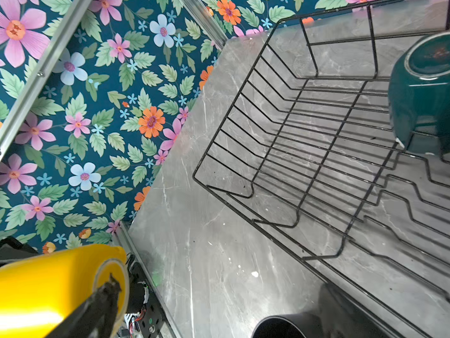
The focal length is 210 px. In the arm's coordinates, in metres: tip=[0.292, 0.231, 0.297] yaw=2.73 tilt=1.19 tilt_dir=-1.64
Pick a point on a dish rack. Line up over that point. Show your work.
Dish rack: at (305, 163)
Where the gripper would land: (356, 314)
Offset right in the picture ≈ -0.006 m
Offset up in the picture ≈ 0.222 m
Picture right, in the arm's axes = (cos(yaw), sin(yaw)) = (cos(2.73), sin(2.73)) = (-0.916, 0.400)
Picture up, in the arm's axes = (-sin(yaw), cos(yaw)) = (-0.400, -0.916)
Move = offset right * picture right + offset up * picture up = -0.006 * (-0.916, 0.400) + 0.222 * (-0.400, -0.916) = (-0.083, -0.206) m
New position = tip + move = (0.292, 0.231) + (-0.083, -0.206) = (0.209, 0.025) m
Distance to move = sqrt((-0.083)^2 + (-0.206)^2) = 0.222 m
Already lined up (within 0.02 m)? 0.222 >= 0.02, so no
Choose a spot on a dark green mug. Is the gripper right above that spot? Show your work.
Dark green mug: at (441, 91)
Where the gripper would land: (356, 314)
Offset right in the picture ≈ 0.149 m
Offset up in the picture ≈ 0.152 m
Picture right, in the arm's axes = (cos(yaw), sin(yaw)) = (cos(2.73), sin(2.73)) = (-0.916, 0.400)
Picture up, in the arm's axes = (-sin(yaw), cos(yaw)) = (-0.400, -0.916)
Move = offset right * picture right + offset up * picture up = 0.149 * (-0.916, 0.400) + 0.152 * (-0.400, -0.916) = (-0.197, -0.080) m
New position = tip + move = (0.292, 0.231) + (-0.197, -0.080) = (0.095, 0.151) m
Distance to move = sqrt((-0.197)^2 + (-0.080)^2) = 0.213 m
Lined up (within 0.02 m)? 0.213 >= 0.02, so no
